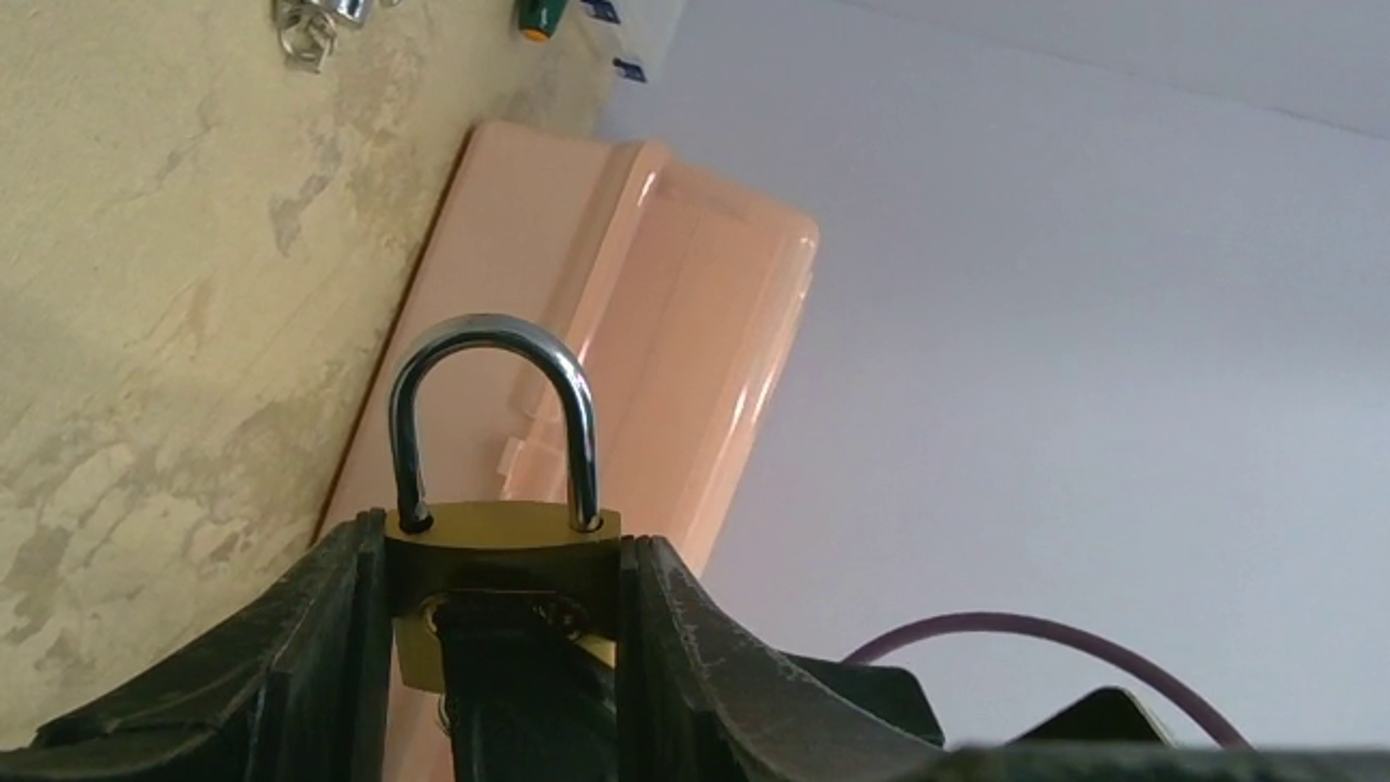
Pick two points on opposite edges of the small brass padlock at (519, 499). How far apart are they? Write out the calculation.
Real size ≈ 2.9 cm
Endpoints: (399, 506), (596, 496)
Size in the image = √((596 - 399)² + (506 - 496)²) = 197 px
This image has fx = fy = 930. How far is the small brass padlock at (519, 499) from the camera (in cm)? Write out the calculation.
Depth = focal length · real size / size in the image = 930 · 2.9 / 197 = 13.7 cm
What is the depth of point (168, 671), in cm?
8.7
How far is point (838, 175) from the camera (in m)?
0.793
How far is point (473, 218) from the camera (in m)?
0.532
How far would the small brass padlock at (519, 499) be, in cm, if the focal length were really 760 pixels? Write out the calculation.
Depth = focal length · real size / size in the image = 760 · 2.9 / 197 = 11.2 cm
